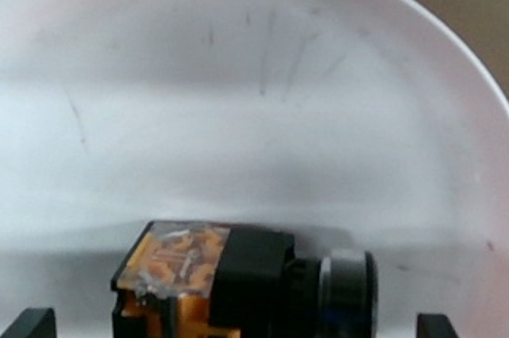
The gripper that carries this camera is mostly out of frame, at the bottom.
(1) How far is the fingertip position from the pink plate near (10, 119)? I need it in mm.
Solution: 85
(2) For the tool to point directly at the orange switch near (241, 302), does it move up or down in the camera picture?
Solution: up
(3) How far does the orange switch near (241, 302) lie from the point of view of this shot? I need it in mm.
Solution: 153
